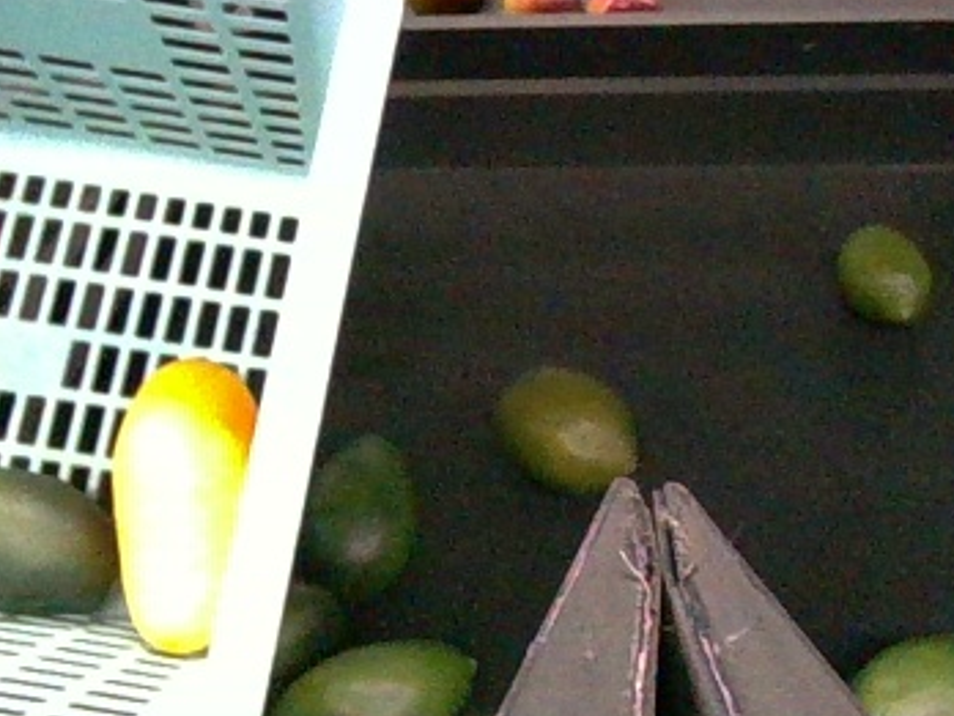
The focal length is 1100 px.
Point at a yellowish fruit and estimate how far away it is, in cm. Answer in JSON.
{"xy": [187, 426], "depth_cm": 43.1}
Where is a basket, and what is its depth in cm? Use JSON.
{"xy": [121, 69], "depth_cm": 45.6}
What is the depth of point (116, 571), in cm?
45.6
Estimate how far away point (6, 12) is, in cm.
41.9
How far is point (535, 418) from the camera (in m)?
0.615
